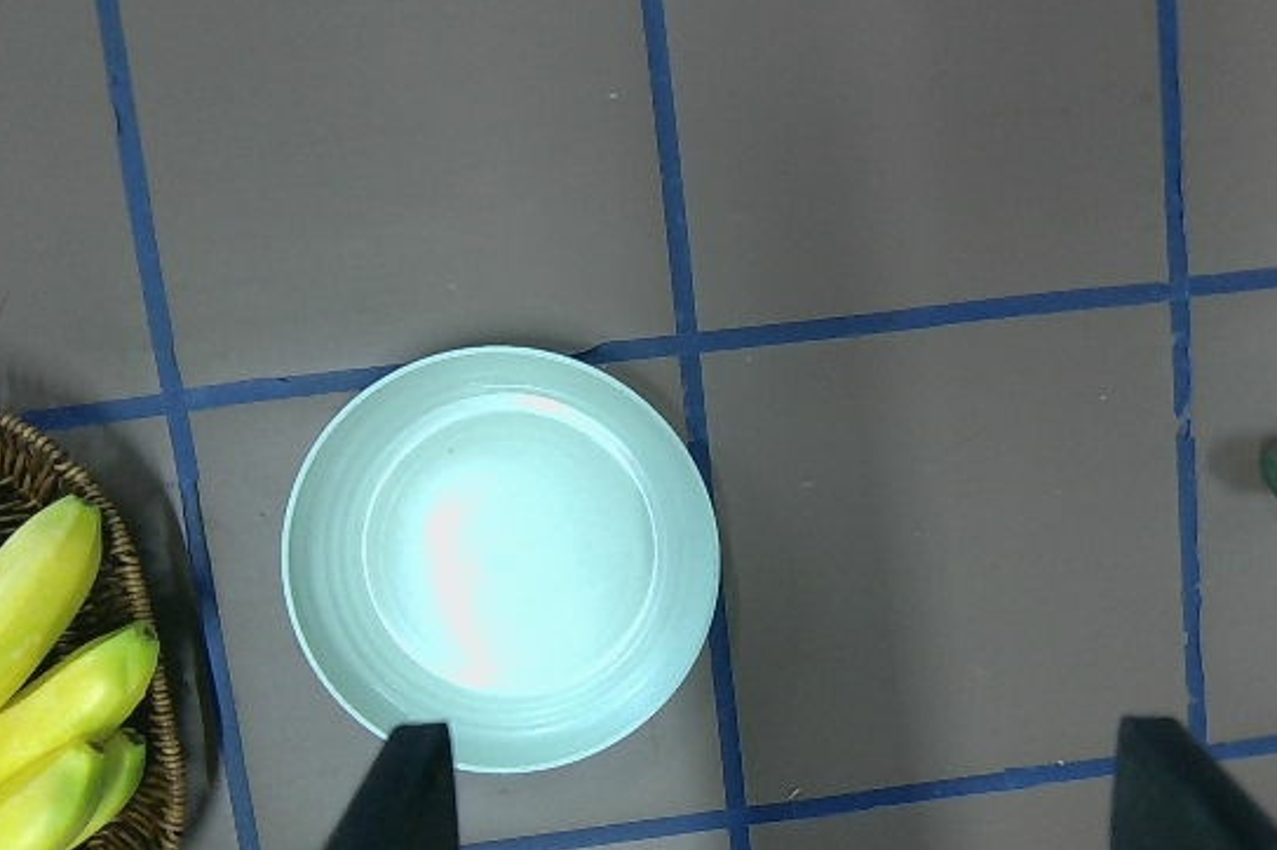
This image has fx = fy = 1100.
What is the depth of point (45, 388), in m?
0.495
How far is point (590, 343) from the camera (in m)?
0.509
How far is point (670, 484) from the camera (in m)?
0.505
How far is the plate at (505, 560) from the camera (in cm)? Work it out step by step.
Real span ≈ 19.6 cm
Edges: (301, 474), (702, 640)
Span in the image = √((702 - 301)² + (640 - 474)²) = 434 px
Distance from the camera = focal length × real span / span in the image = 1100 × 19.6 / 434 = 49.7 cm
